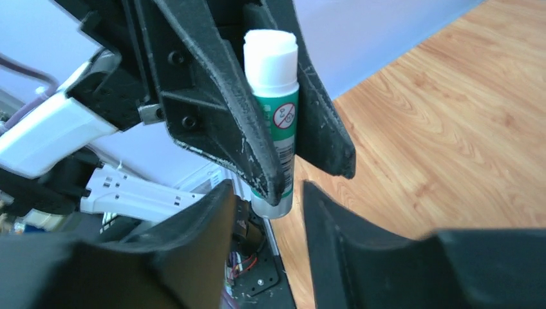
Input: how far left-right is the glue stick relative to the hand
In cm, please.
Output: Right 0.6 centimetres.
Input: Camera-to-glue stick range in cm?
Output: 8.7 centimetres.
